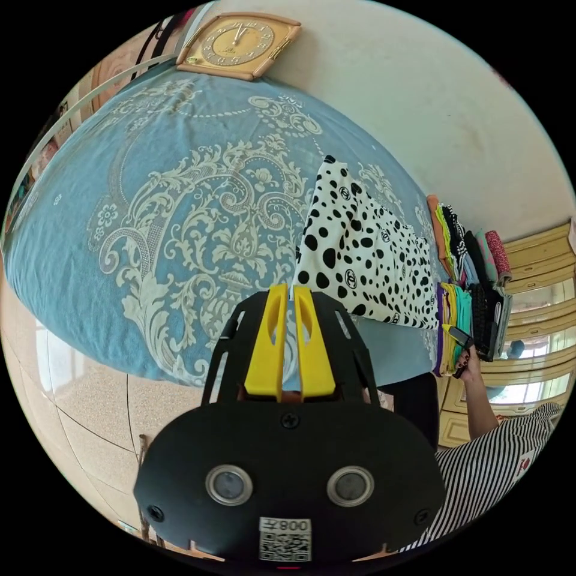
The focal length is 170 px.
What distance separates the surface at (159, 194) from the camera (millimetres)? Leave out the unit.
196
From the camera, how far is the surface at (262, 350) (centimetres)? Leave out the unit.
7.6
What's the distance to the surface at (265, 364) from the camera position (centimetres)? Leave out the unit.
7.0
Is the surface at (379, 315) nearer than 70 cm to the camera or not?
Yes
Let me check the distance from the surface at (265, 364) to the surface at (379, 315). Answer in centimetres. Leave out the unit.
35.7
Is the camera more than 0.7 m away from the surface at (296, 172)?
No
